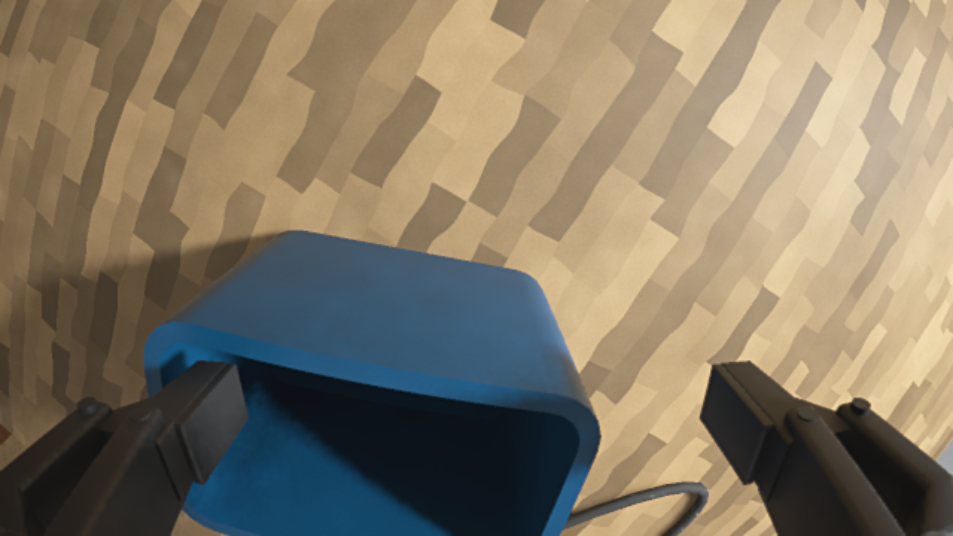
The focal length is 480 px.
How much should the claw move across and up or down to aim at the bin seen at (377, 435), in cm?
3.6 centimeters to the left; 5.4 centimeters down
Please report the left/right offset of point (620, 96) from the gripper. I need it in cm.
5.2 centimeters to the right
Is the fingertip distance to point (813, 139) shorter than 10 centimeters? (Y/N)
N
The bin: how far in front of the fingers, along the direction the hand points, in cm?
5.7 centimeters
